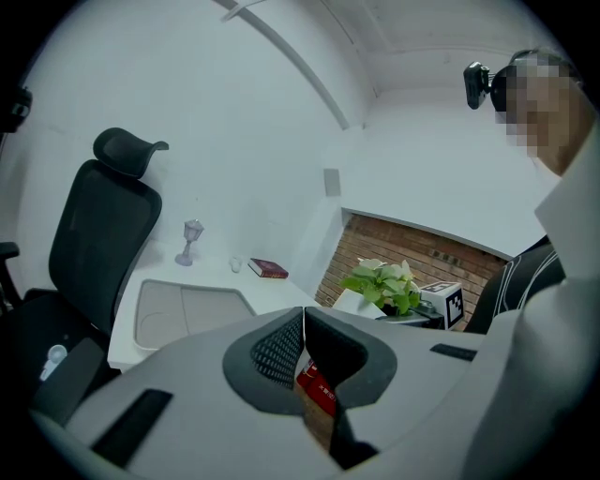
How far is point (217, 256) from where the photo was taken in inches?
27.74

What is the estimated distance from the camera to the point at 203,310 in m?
0.295

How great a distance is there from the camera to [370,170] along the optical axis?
99.9cm

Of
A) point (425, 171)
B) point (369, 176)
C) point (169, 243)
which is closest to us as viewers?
point (169, 243)

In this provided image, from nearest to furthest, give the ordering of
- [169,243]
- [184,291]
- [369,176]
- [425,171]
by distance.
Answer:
[184,291]
[169,243]
[425,171]
[369,176]

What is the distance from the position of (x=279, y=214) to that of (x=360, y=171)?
2.502 ft

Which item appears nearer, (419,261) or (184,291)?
(184,291)

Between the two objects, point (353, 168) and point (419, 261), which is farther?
point (353, 168)

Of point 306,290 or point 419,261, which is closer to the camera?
point 419,261

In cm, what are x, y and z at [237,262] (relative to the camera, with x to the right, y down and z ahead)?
(-32.3, 11.8, 68.6)

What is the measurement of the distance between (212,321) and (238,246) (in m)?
0.538

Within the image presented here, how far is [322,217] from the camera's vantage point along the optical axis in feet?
3.620

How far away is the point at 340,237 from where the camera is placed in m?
1.190

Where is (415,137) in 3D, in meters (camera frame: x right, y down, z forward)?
(0.923, -0.819, 0.796)

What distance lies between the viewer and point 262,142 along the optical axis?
26.81 inches

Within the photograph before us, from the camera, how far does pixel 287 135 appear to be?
761 mm

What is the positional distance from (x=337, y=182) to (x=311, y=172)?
0.705 ft

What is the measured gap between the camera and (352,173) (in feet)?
3.503

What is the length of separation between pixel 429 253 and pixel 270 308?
3.240ft

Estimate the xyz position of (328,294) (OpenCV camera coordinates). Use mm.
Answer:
(229, 457, 1102)

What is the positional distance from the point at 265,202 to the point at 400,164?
1.008 m

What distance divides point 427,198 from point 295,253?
3.251 ft

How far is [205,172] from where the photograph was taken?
1.822ft
